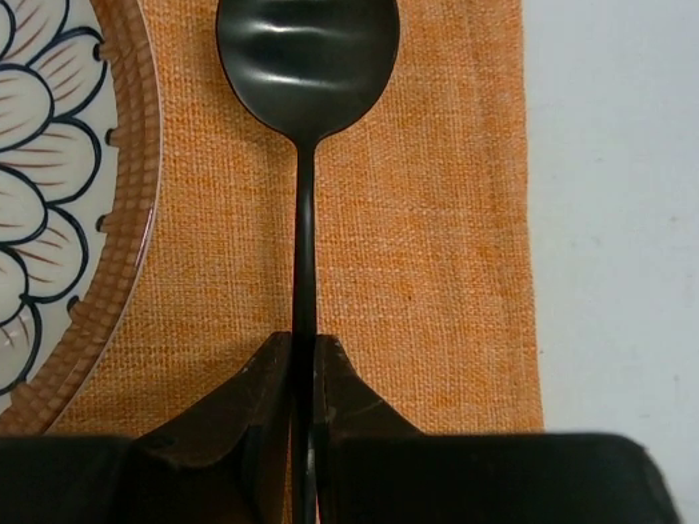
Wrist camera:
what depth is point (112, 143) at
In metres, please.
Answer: 0.126
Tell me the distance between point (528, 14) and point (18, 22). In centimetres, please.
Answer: 19.0
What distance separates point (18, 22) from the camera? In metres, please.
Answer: 0.132
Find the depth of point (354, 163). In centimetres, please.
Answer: 17.6
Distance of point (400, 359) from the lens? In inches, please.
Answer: 6.8
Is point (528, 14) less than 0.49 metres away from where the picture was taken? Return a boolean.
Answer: True
